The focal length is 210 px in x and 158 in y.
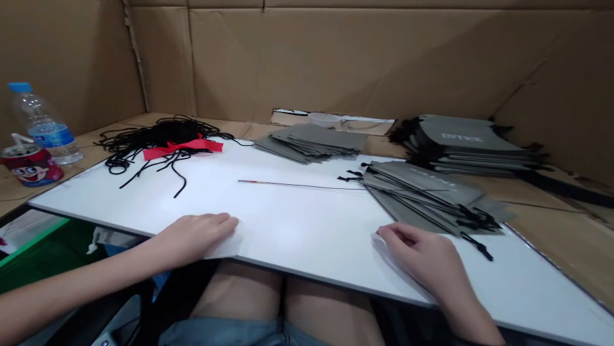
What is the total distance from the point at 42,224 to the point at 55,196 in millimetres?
462

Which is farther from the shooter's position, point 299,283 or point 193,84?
point 193,84

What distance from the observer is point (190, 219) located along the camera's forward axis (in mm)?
264

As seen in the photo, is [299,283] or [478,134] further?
[478,134]

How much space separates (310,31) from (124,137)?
65.6 cm

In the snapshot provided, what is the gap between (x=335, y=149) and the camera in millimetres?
598

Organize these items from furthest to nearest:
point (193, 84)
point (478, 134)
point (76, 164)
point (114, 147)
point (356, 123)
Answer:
point (356, 123)
point (478, 134)
point (193, 84)
point (114, 147)
point (76, 164)

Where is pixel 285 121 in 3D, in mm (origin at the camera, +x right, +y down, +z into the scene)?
(-77, -255, 765)

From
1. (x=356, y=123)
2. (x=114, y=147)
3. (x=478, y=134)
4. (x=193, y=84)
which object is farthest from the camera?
(x=356, y=123)

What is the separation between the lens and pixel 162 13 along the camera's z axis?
17.53 inches

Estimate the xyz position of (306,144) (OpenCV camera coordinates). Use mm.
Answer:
(-3, -103, 592)

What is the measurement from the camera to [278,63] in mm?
593

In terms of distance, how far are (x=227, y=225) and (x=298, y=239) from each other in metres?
0.122

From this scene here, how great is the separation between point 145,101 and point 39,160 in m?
0.524

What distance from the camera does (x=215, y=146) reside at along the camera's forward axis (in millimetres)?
516

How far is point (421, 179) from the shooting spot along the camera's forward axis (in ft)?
1.768

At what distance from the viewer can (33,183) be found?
26.7cm

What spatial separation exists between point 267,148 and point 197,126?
0.890ft

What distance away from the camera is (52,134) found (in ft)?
0.937

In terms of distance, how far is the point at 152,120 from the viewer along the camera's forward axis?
602 millimetres

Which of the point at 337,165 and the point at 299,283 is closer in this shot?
the point at 299,283

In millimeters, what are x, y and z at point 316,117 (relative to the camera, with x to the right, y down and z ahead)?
(33, -268, 774)

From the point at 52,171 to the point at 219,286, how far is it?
426mm
